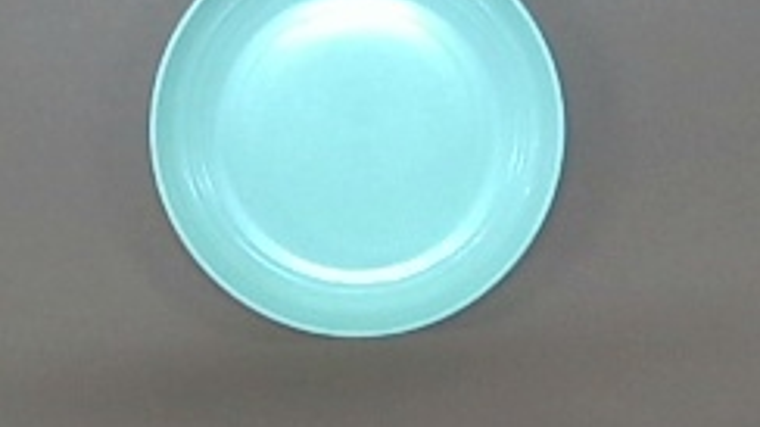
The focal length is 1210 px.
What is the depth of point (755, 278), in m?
0.610
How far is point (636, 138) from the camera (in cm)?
60.1
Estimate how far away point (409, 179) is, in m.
0.599
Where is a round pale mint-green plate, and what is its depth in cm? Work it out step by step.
Location: (359, 101)
Opposite edges: (151, 129), (565, 129)
Size in pixels = 565 - 151 = 414 px
Actual size ≈ 19.8 cm
Depth = focal length × actual size / size in pixels = 1210 × 19.8 / 414 = 57.9 cm
